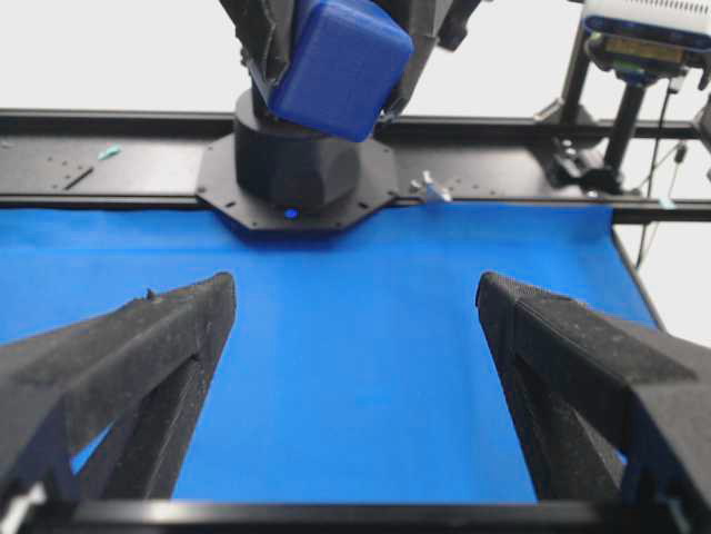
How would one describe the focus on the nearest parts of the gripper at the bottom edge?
Somewhat blurred
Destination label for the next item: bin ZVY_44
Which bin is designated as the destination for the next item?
Bin ZVY_44
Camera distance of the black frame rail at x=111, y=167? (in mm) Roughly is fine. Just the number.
761
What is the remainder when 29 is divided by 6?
Five
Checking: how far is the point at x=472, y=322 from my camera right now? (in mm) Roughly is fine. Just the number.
609
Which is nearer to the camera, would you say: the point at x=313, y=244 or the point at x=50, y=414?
point at x=50, y=414
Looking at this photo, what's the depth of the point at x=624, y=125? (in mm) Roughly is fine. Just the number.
757
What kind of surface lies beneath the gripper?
A flat surface with a blue covering
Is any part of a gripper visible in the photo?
Yes, two dark gripper fingers are visible.
